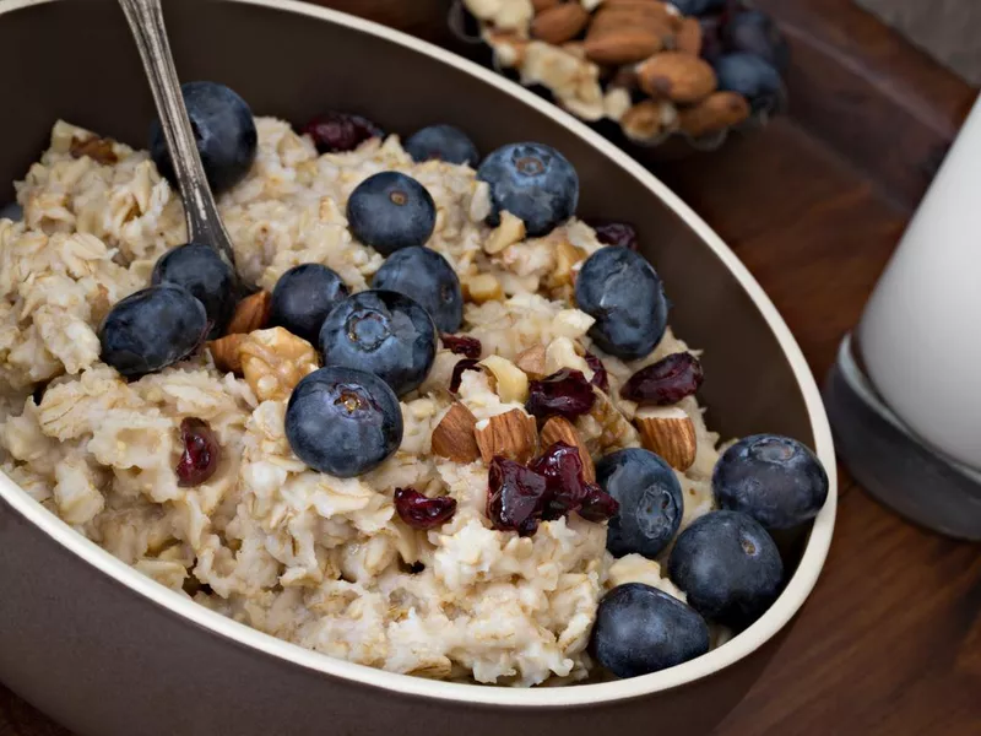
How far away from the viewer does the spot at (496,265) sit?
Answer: Its depth is about 300 millimetres.
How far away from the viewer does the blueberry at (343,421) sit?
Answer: Its depth is about 246 millimetres.
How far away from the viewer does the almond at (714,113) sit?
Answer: Its depth is about 369 millimetres.
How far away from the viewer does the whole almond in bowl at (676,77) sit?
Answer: Its depth is about 366 millimetres.
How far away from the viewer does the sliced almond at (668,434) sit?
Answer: Its depth is about 280 millimetres.
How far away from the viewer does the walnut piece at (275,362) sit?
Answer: Its depth is about 262 millimetres.
